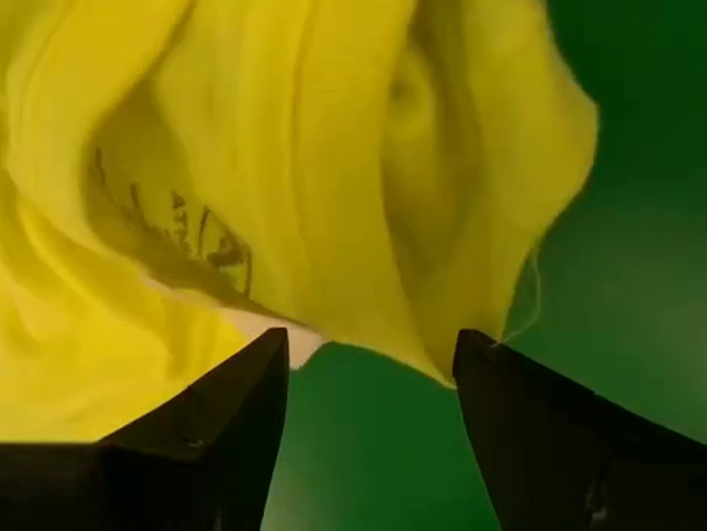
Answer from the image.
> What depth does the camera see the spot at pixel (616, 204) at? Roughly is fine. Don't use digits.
eleven centimetres
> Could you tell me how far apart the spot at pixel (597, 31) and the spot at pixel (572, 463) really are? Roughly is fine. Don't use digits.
eight centimetres
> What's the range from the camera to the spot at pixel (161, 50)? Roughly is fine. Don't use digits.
ten centimetres
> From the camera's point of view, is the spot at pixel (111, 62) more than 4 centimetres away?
yes
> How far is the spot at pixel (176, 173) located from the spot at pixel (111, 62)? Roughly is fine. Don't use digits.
three centimetres
